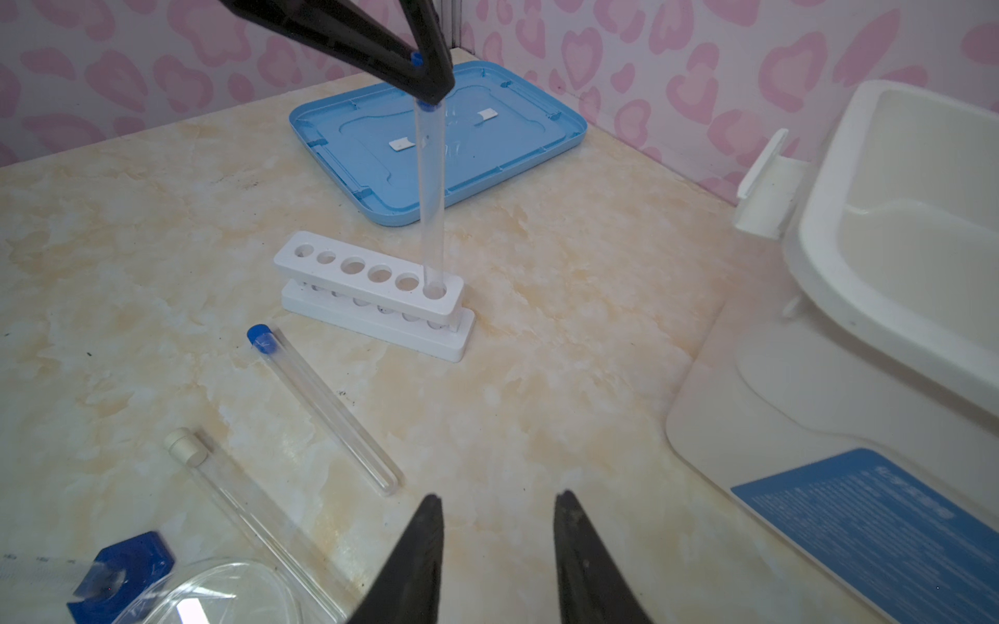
Q: Toward which side of the image, left or right, must the blue-capped test tube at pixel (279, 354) move to be horizontally centred?
A: right
Q: Is the Euclidean distance from the gripper fingertips to the white six-hole rack at pixel (351, 287) greater than 42 cm? Yes or no?
A: no
